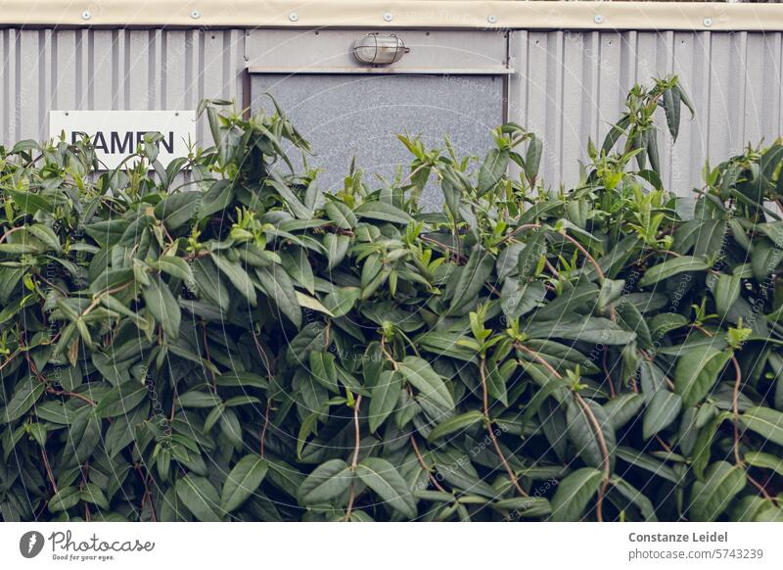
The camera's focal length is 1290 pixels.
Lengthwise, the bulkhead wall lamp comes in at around 0.2 metres.
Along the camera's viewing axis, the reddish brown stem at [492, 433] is 2.9 metres out.
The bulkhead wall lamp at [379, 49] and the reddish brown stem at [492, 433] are 2.3 metres apart.
